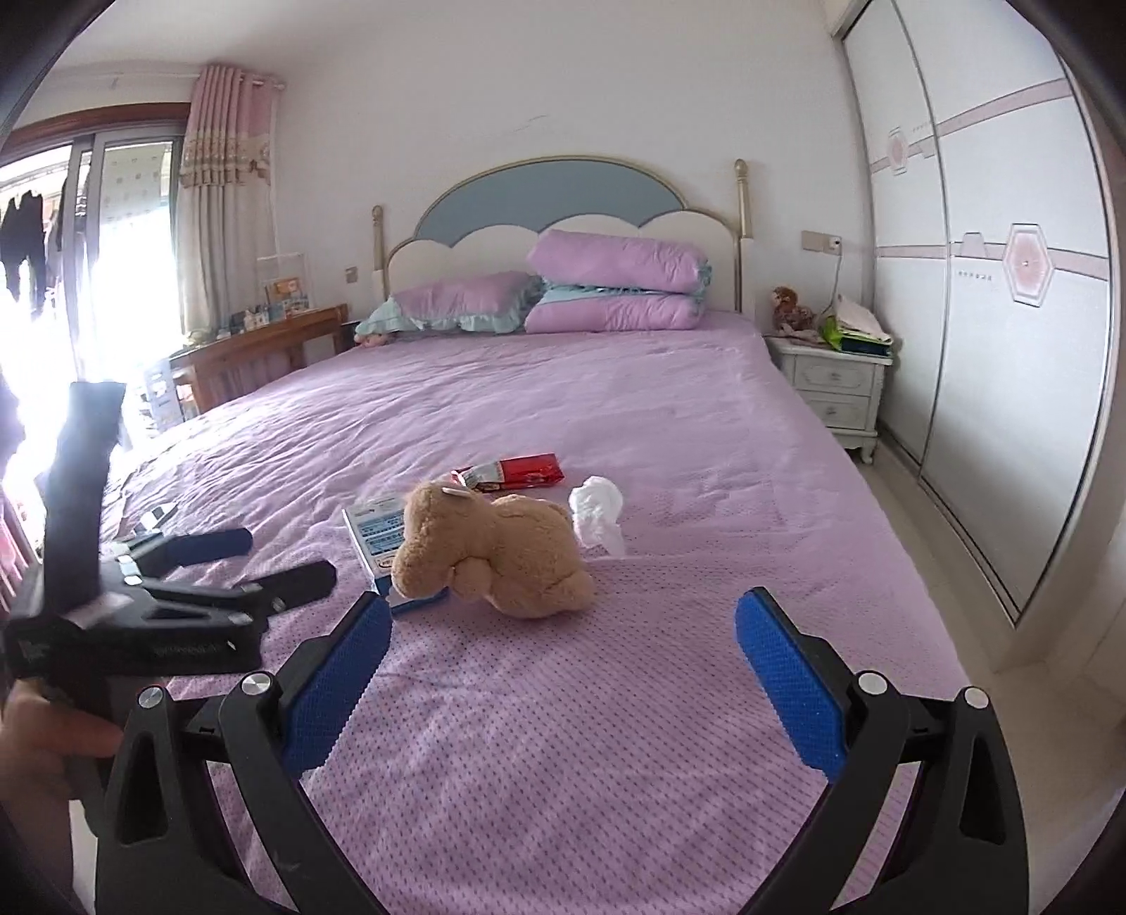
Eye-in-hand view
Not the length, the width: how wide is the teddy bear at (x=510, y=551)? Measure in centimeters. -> Close to 6.6 centimeters.
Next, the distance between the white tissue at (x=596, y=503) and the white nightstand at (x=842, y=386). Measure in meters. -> About 1.532 meters apart.
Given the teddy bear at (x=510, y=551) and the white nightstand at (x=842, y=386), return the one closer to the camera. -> The teddy bear is closest.
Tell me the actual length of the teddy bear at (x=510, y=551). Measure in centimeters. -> Around 11.0 centimeters, longest side.
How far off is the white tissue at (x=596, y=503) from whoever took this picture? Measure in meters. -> Estimated at 0.326 meters.
